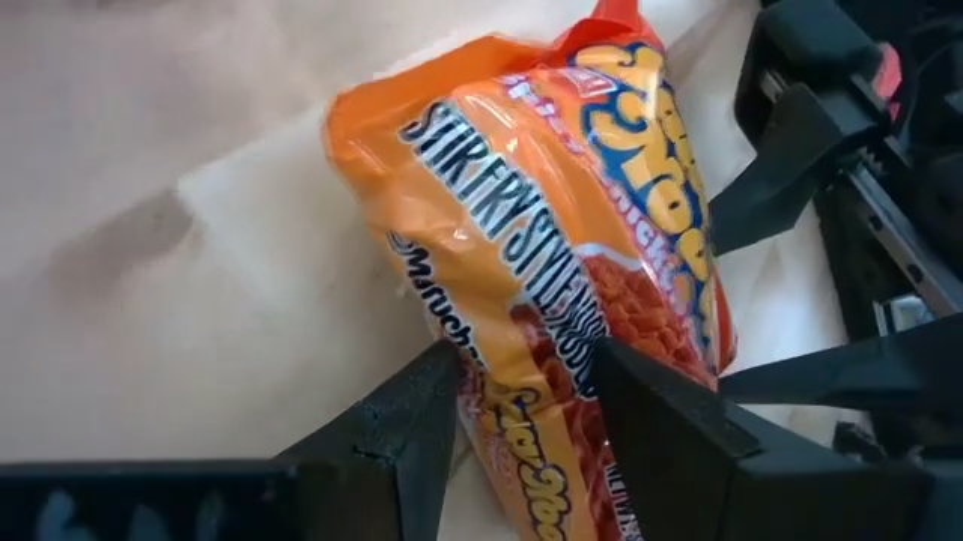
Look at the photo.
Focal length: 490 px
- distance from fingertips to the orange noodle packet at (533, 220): 3.2 cm
